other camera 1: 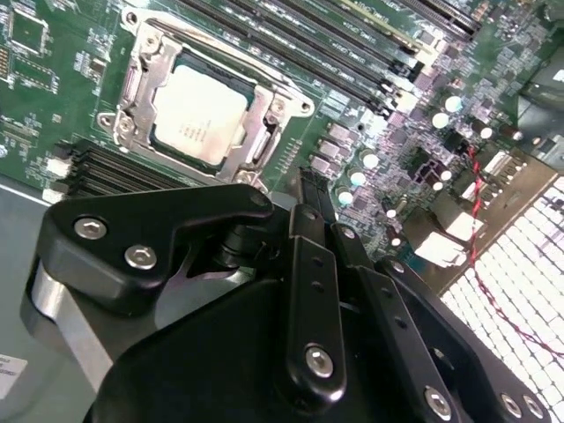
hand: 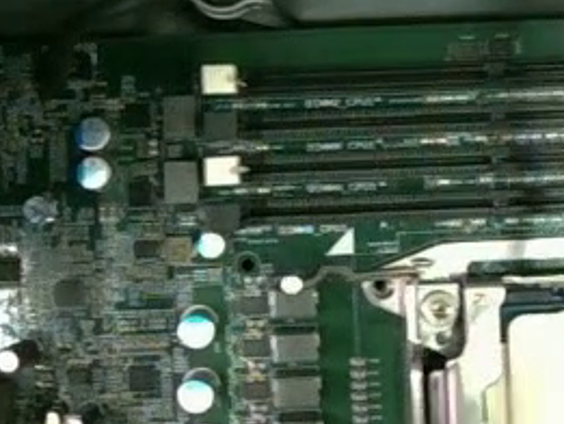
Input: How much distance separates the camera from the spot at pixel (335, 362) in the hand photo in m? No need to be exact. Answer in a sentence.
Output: The spot at pixel (335, 362) in the hand photo sits about 0.21m away.
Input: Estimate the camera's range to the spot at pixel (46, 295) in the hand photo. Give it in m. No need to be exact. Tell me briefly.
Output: I'd estimate 0.21m.
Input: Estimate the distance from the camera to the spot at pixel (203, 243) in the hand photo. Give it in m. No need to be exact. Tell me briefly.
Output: Looks like 0.20m.
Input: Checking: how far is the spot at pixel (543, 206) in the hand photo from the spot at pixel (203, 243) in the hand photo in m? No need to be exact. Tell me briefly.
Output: About 0.08m.
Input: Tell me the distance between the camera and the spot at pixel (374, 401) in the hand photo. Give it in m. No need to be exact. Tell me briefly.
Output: Somewhere near 0.21m.
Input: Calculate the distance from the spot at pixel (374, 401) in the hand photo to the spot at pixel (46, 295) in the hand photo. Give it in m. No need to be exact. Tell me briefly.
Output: My estimate is 0.08m.
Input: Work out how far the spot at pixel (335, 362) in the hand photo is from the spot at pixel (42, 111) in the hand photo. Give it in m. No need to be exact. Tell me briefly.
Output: Looks like 0.09m.
